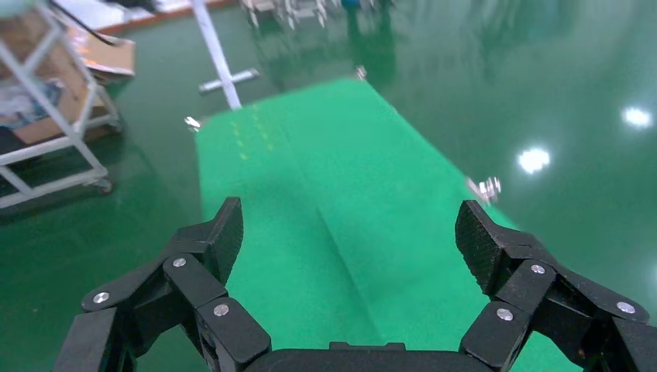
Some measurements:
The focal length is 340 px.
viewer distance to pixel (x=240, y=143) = 106 cm
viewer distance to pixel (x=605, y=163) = 137 cm
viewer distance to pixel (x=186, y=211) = 165 cm
